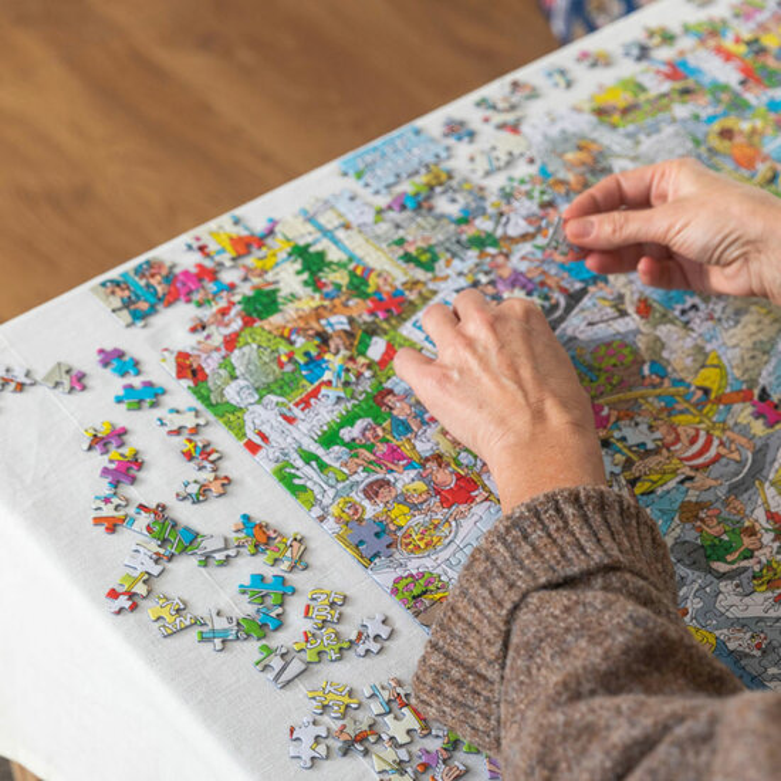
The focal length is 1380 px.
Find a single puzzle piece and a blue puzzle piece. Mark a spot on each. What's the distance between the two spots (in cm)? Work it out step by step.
Single puzzle piece: at (321, 645), depth ≈ 63.5 cm
Blue puzzle piece: at (266, 590), depth ≈ 64.7 cm
Gap across the image ≈ 3.6 cm
Depth gap = 64.7 - 63.5 = 1.2 cm
Total distance = √(gap across the image² + depth gap²) = √(3.6² + 1.2²) = 3.8 cm
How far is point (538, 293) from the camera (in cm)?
78.2
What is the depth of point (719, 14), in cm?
96.0
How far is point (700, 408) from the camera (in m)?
0.742
